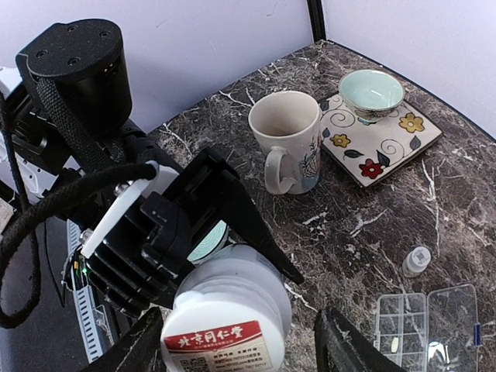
Q: If objects were handed over in order from the top of the image to the bottom, which of the cream mug at (284, 118) or the small bottle at (417, 260) would be handed over first?
A: the cream mug
Q: If you push the square floral plate at (370, 150) toward the centre of the photo, on which side of it are you, right or left?
A: right
Q: If you read the photo like a line of English text, does the square floral plate at (370, 150) come after or before the middle?
A: after
Q: With zero at the image's left edge, would a horizontal ruler reading at the cream mug at (284, 118) exceed one at the small bottle at (417, 260)?
A: no
Q: If objects in the photo were listed from top to bottom, which of the cream mug at (284, 118) or the small bottle at (417, 260) would come earlier?
A: the cream mug
Q: If this image were rotated a full 360 degrees, on which side of the cream mug at (284, 118) would the small bottle at (417, 260) be, left or right?
A: right
